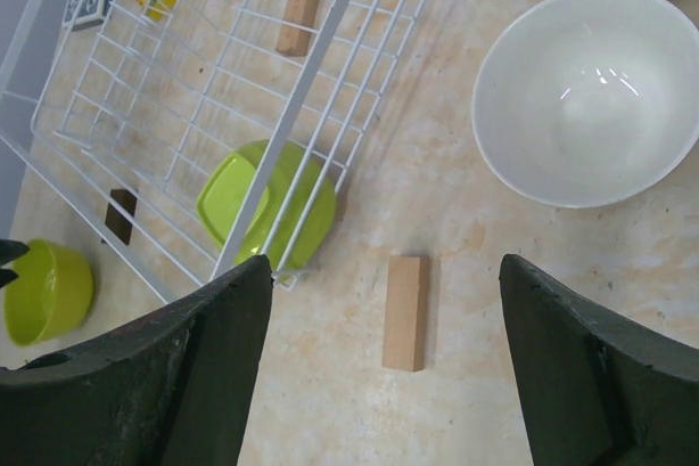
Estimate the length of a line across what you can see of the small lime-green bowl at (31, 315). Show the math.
Real size ≈ 10.9 cm
Opposite edges: (36, 342), (61, 246)
Apparent size = √((61 - 36)² + (342 - 246)²) = 99 px
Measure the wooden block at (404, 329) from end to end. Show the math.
Real size ≈ 7.4 cm
Opposite edges: (402, 369), (409, 256)
Apparent size = √((409 - 402)² + (369 - 256)²) = 113 px
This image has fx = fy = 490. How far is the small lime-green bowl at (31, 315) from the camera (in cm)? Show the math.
Distance = focal length × real size / apparent size = 490 × 10.9 / 99 = 53.9 cm
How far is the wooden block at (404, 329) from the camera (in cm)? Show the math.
Distance = focal length × real size / apparent size = 490 × 7.4 / 113 = 32.1 cm
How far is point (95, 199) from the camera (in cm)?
57.4
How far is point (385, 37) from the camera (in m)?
0.388
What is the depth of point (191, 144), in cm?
50.3
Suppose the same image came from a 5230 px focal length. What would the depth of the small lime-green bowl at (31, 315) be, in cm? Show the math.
Distance = focal length × real size / apparent size = 5230 × 10.9 / 99 = 575.8 cm
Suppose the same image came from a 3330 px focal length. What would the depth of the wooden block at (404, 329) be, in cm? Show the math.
Distance = focal length × real size / apparent size = 3330 × 7.4 / 113 = 218.1 cm
